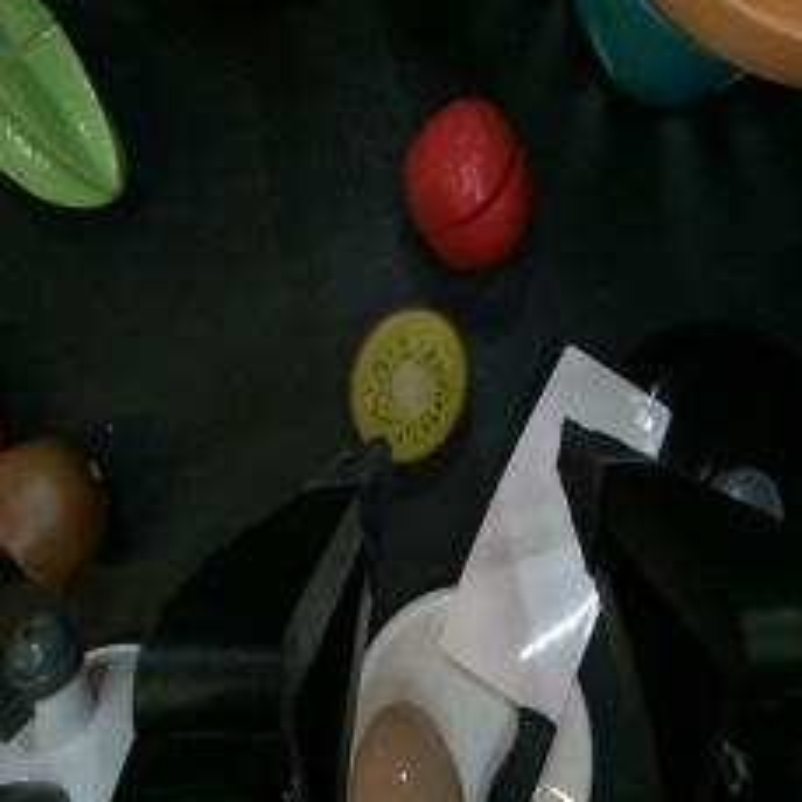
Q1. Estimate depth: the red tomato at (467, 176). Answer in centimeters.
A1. Somewhere near 24.0 cm.

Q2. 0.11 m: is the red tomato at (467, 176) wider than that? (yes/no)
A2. No

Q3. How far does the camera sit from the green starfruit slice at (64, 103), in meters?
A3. Depth: 0.253 m.

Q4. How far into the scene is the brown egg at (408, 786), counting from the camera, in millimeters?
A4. Looks like 213 mm.

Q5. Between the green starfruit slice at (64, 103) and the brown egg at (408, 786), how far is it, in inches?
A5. That's roughly 10.8 in.

